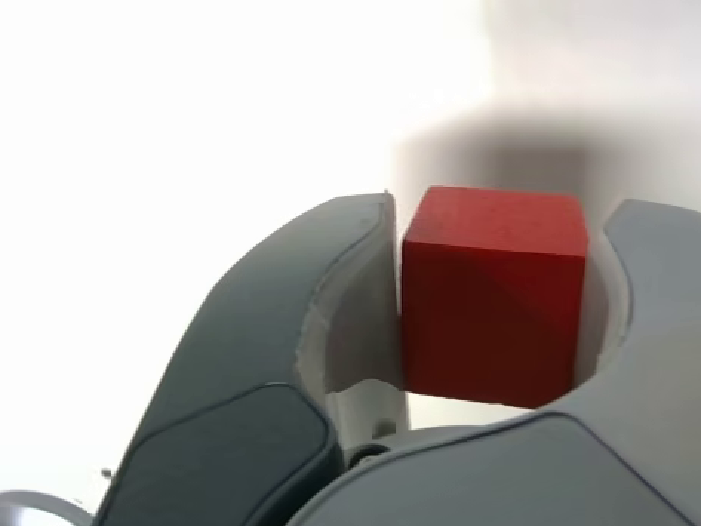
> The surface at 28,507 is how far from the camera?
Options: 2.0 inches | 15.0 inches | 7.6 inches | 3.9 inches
15.0 inches
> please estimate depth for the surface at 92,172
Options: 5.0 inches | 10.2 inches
10.2 inches
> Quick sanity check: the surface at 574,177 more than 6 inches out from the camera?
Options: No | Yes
Yes
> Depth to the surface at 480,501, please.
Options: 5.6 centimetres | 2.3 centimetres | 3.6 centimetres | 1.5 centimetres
5.6 centimetres
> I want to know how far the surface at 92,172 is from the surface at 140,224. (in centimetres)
2.9 centimetres
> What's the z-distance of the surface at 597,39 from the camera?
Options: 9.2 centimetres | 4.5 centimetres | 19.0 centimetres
19.0 centimetres
